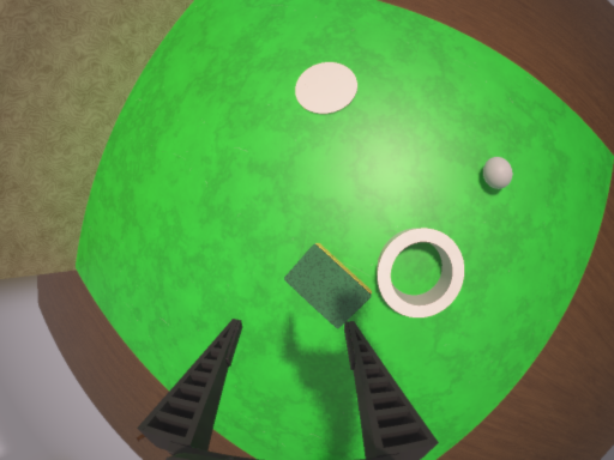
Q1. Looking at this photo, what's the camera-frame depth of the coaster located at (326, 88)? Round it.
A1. approx. 13 inches

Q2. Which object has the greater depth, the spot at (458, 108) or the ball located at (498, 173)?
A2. the spot at (458, 108)

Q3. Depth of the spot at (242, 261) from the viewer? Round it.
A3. approx. 15 inches

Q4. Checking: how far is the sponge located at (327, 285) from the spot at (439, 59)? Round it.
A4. approx. 15 inches

